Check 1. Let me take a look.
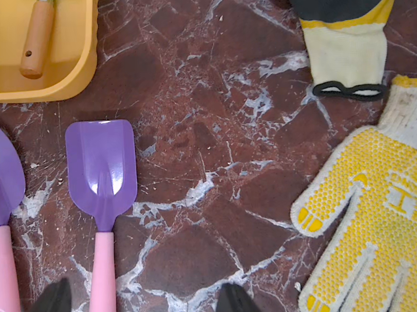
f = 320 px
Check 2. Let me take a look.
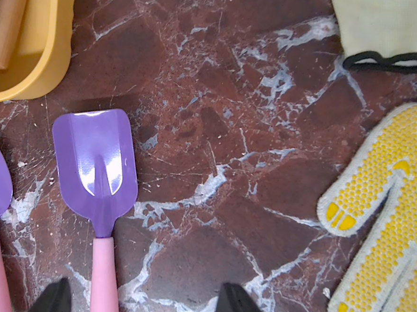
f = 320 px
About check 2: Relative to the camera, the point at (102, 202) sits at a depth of 26.7cm.
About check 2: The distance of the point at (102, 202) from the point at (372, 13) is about 26.3cm.
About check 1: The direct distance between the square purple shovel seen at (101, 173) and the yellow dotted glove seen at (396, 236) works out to 26.9cm.
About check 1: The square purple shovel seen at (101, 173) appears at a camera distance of 30.3cm.
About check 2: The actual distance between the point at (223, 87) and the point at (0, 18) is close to 20.2cm.
